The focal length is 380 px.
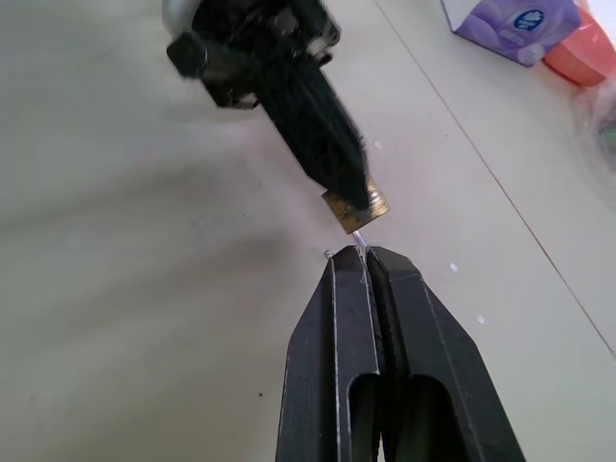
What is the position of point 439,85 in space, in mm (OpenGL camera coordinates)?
(126, 135, -350)

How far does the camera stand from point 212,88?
0.158m

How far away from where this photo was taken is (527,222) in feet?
1.050

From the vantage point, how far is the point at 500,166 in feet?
1.110

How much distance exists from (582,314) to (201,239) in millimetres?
307

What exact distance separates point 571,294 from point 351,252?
0.307 meters

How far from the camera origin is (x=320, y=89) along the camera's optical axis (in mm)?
143

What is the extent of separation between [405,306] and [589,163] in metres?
0.499

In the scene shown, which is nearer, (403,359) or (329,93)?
(403,359)

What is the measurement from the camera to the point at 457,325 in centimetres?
6.6

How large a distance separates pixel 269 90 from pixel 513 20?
0.378 metres

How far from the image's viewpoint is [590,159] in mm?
448

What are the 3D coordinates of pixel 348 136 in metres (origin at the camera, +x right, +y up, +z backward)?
(0.017, 0.035, -0.141)

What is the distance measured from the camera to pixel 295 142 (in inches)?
5.96

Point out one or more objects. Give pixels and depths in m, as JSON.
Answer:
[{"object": "padlock", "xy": [353, 208], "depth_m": 0.162}]

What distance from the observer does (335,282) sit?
75mm

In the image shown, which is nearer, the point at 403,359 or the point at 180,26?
the point at 403,359

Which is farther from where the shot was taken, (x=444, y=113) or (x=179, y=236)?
(x=444, y=113)
